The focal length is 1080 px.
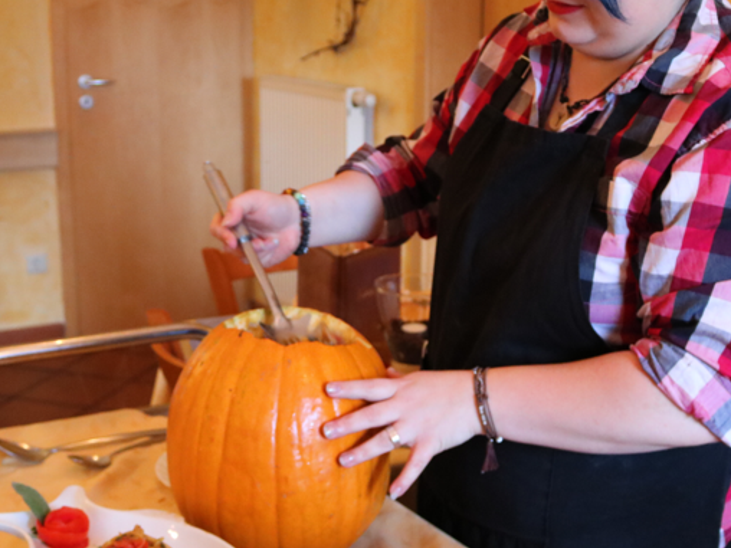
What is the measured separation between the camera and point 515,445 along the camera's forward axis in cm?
118

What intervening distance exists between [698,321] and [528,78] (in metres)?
0.41

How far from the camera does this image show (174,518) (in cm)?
107

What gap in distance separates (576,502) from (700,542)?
0.51 ft

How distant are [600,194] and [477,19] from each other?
109 inches

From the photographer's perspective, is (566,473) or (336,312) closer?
(566,473)

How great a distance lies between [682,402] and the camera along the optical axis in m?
1.01

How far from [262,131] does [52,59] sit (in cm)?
94

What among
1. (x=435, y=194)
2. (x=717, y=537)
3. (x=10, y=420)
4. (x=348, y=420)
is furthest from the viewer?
(x=10, y=420)

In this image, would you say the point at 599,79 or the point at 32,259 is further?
the point at 32,259

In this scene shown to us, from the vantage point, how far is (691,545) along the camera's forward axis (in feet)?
3.95

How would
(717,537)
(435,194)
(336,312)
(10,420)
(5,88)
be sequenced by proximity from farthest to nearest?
(5,88)
(10,420)
(336,312)
(435,194)
(717,537)

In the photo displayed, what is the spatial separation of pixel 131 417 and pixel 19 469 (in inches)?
8.2

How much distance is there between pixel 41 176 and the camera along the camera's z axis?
15.4ft

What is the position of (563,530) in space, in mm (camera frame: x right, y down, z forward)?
(213, 276, 1179)

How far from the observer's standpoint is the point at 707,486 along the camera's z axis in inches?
46.4

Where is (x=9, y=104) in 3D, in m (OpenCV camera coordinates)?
(-1.51, -0.72, 4.57)

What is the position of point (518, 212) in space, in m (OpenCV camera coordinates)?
(0.17, -0.07, 1.18)

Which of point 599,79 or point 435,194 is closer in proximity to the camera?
point 599,79

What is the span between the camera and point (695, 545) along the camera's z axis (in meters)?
1.20

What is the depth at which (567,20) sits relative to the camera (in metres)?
1.13

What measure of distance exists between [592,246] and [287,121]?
3.51 meters

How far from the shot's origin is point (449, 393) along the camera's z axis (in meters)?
1.03
